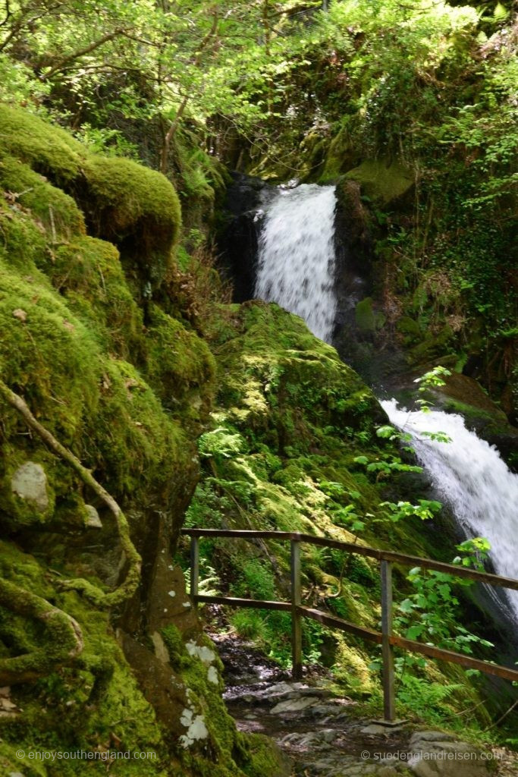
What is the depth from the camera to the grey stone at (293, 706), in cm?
448.8
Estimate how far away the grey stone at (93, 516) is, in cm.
264.5
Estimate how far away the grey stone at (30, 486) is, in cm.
242.8
